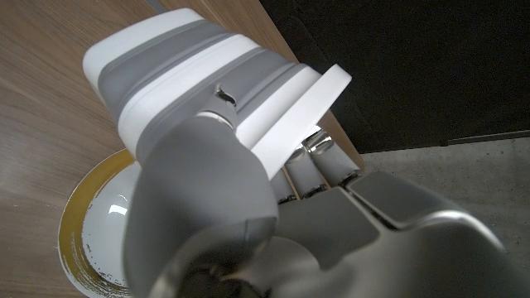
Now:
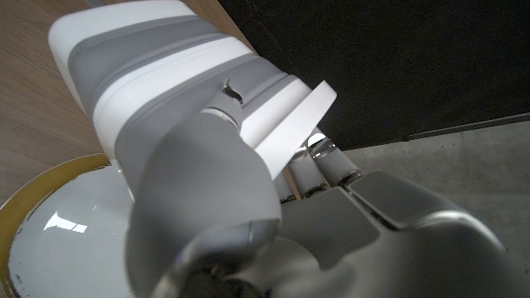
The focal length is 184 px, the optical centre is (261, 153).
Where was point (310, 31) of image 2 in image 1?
[348, 28]
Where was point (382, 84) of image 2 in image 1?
[422, 84]
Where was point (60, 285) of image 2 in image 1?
[118, 258]
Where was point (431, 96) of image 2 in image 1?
[479, 98]
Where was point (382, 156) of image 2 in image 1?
[414, 161]
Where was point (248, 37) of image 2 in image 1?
[284, 34]
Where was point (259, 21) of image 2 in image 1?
[296, 18]
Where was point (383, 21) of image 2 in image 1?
[431, 16]
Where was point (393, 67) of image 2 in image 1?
[438, 66]
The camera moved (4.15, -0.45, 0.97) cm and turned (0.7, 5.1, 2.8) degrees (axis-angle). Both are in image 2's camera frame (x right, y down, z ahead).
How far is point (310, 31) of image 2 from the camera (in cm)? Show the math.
Same point in image 1: (348, 28)
Lens distortion: small, but non-square pixels can throw off triangulation
Depth ≈ 53.3 cm
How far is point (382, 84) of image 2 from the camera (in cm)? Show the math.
Same point in image 1: (422, 84)
Lens distortion: small, but non-square pixels can throw off triangulation
Depth ≈ 63.0 cm
